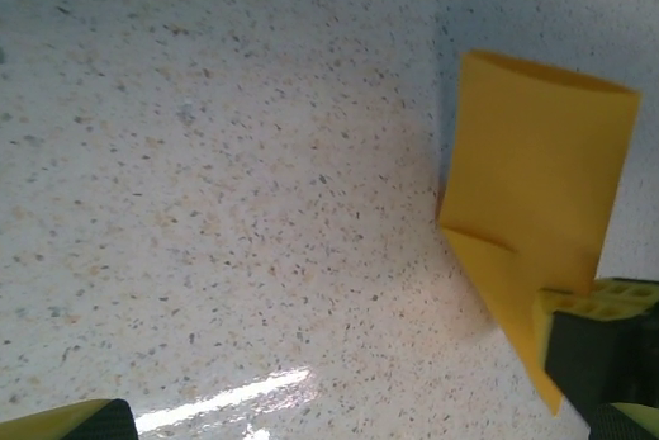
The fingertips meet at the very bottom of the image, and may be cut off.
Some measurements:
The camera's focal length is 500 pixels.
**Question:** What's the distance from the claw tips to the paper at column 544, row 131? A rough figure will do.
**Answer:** approx. 20 centimetres

